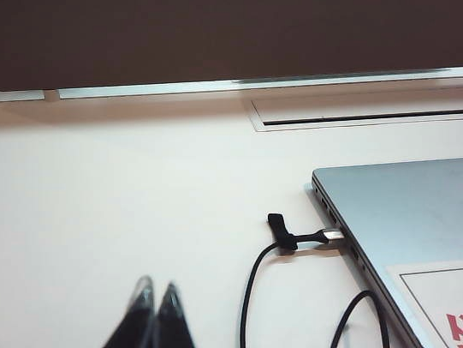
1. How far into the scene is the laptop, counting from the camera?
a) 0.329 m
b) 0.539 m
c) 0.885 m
a) 0.329 m
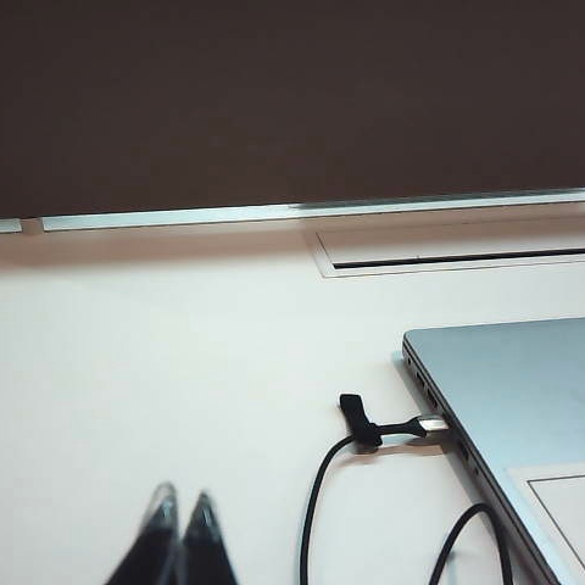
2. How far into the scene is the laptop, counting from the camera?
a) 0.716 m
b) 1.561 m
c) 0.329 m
c) 0.329 m
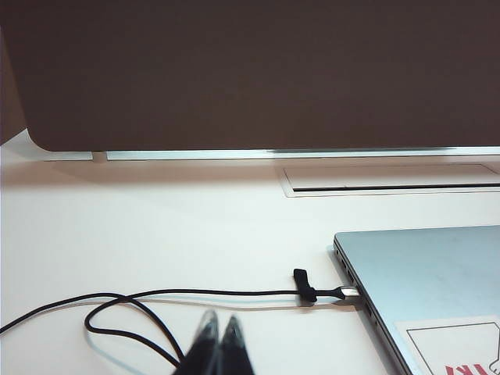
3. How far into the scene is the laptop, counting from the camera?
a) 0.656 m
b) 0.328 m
b) 0.328 m
